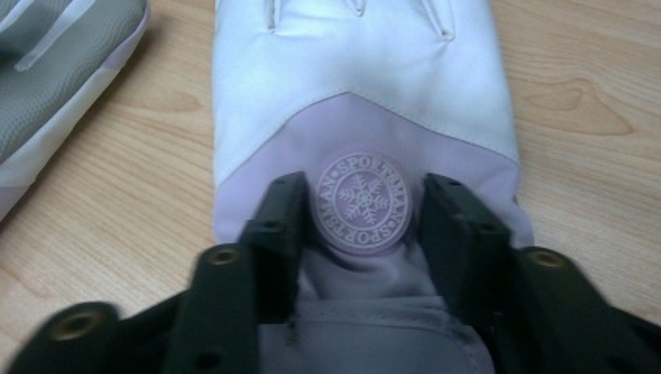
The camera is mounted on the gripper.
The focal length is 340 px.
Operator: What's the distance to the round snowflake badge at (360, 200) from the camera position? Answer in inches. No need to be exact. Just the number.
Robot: 4
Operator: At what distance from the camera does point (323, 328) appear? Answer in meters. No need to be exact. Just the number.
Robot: 0.08
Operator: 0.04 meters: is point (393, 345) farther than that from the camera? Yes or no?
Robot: Yes
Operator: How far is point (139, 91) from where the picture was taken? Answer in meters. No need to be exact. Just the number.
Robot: 0.16
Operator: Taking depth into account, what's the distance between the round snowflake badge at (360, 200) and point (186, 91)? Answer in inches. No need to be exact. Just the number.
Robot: 4
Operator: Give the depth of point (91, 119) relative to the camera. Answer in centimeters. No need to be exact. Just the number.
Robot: 16
